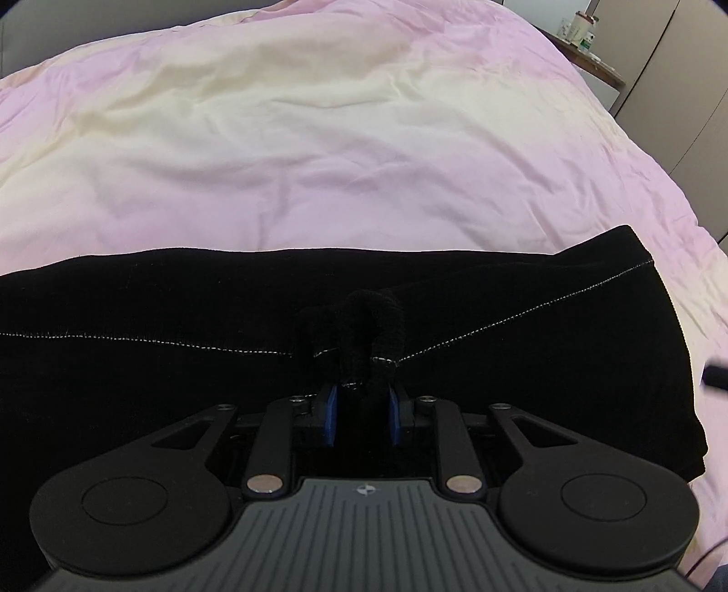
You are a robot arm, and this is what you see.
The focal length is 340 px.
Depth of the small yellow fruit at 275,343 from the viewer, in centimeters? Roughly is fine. Not visible.
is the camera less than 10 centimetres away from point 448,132 No.
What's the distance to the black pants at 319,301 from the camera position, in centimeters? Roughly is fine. Approx. 16 centimetres.
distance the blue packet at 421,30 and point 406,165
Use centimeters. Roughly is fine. Not in the image.
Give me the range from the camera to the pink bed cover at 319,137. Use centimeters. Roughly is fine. Approx. 26 centimetres.
